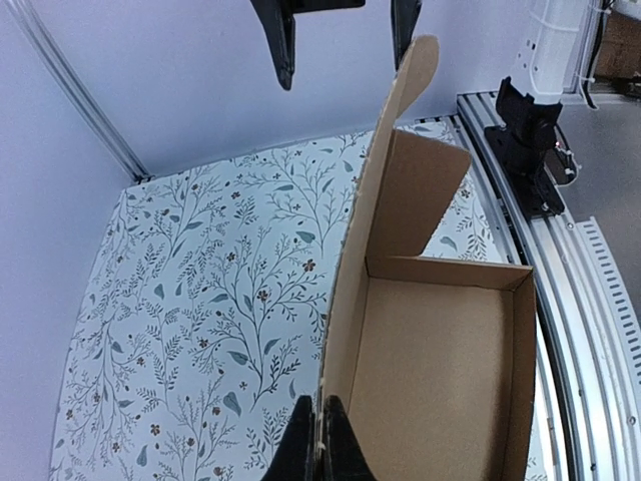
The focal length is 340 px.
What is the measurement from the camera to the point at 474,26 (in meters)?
0.488

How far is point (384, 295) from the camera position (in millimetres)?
373

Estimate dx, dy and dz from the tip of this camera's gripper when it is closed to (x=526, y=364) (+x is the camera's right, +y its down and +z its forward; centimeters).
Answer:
(19.7, 7.0, 17.4)

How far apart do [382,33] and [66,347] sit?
0.781 metres

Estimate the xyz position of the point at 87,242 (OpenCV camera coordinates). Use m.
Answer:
(-0.455, 0.014, 0.572)

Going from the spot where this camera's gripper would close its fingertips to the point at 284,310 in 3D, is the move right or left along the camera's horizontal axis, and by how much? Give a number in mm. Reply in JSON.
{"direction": "left", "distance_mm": 43}

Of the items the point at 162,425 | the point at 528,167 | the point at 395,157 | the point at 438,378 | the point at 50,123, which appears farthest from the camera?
the point at 50,123

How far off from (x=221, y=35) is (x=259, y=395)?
56.1cm

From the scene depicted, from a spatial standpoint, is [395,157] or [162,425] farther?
[162,425]

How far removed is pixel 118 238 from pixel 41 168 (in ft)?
0.687

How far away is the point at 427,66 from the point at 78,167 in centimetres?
67.6

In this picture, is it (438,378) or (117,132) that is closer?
(438,378)

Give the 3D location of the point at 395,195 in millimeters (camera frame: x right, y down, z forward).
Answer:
(59, -30, 254)

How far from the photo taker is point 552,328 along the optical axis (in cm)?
33.6

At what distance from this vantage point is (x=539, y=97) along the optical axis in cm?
33.0

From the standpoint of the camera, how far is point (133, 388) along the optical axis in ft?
1.356

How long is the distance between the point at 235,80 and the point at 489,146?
46.7cm

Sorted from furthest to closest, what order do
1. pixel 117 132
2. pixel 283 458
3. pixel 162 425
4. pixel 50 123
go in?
pixel 117 132 > pixel 50 123 > pixel 162 425 > pixel 283 458

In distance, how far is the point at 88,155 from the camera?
0.591m

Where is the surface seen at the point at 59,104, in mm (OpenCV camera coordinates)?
(-510, -258, 508)

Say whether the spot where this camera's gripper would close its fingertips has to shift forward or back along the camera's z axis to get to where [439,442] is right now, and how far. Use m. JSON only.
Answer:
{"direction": "forward", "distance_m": 0.188}

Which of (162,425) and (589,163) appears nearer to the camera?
(162,425)

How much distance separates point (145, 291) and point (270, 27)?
48.0 centimetres

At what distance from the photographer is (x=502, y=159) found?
1.567 ft

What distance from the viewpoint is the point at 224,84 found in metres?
0.587

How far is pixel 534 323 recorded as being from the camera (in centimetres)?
27.0

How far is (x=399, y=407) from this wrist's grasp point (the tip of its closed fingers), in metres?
0.260
